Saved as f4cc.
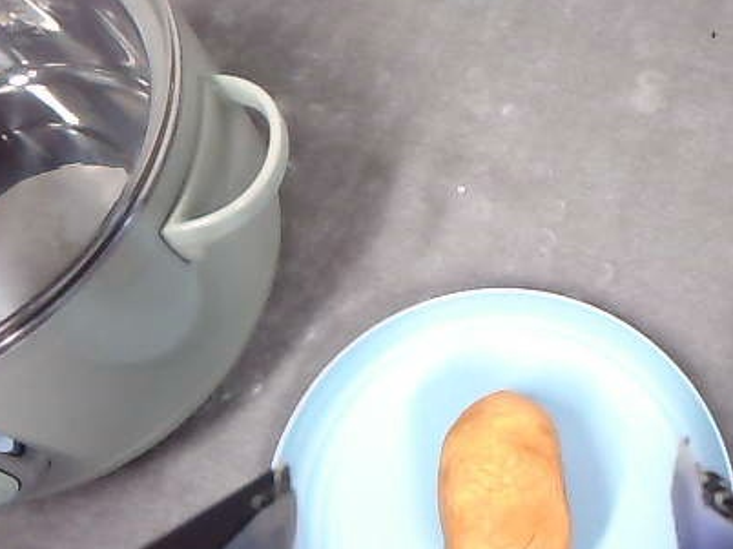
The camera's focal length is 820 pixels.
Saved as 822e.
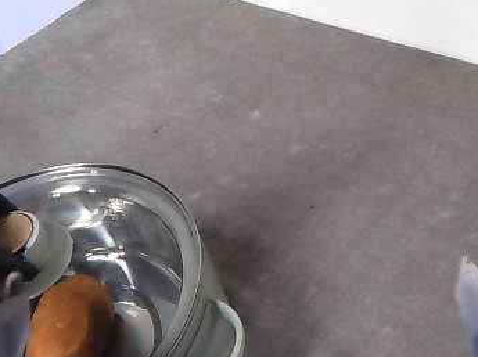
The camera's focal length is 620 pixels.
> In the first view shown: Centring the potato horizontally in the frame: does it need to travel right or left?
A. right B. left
B.
